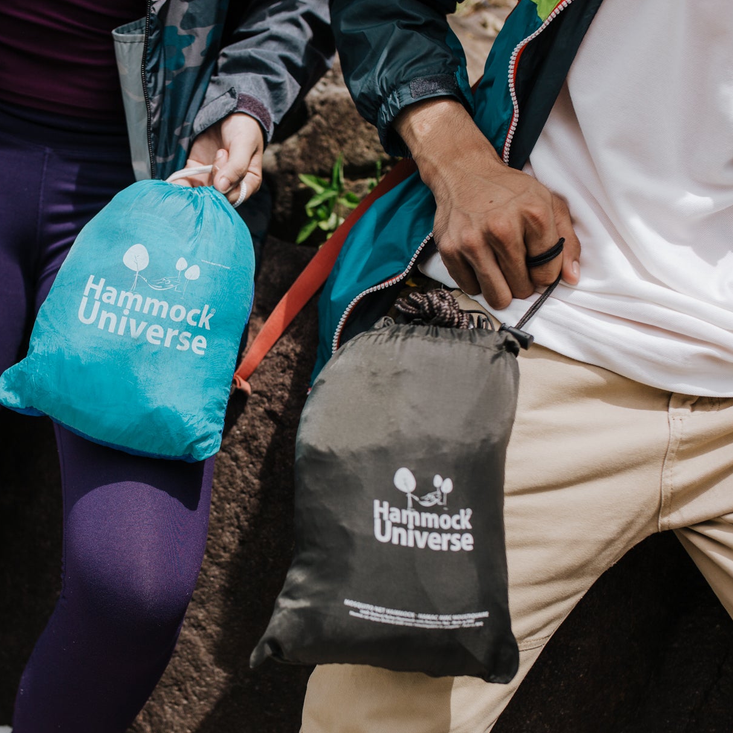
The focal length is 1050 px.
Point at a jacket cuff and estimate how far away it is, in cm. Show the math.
Location: (415, 97)
Endpoints: (377, 135), (456, 77)
Apparent size = √((456 − 377)² + (135 − 77)²) = 98 px
Real size ≈ 8.2 cm
Depth = focal length × real size ÷ apparent size = 1050 × 8.2 ÷ 98 = 87.9 cm
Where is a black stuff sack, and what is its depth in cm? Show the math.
Location: (403, 500)
Endpoints: (381, 666), (439, 289)
Apparent size = √((439 − 381)² + (666 − 289)²) = 381 px
Real size ≈ 27.4 cm
Depth = focal length × real size ÷ apparent size = 1050 × 27.4 ÷ 381 = 75.5 cm
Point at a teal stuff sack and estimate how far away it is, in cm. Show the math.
Location: (142, 324)
Endpoints: (93, 440), (205, 189)
Apparent size = √((205 − 93)² + (440 − 189)²) = 275 px
Real size ≈ 22.3 cm
Depth = focal length × real size ÷ apparent size = 1050 × 22.3 ÷ 275 = 85.1 cm
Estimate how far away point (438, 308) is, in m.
0.81
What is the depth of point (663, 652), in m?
1.02
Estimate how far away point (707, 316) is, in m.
0.78
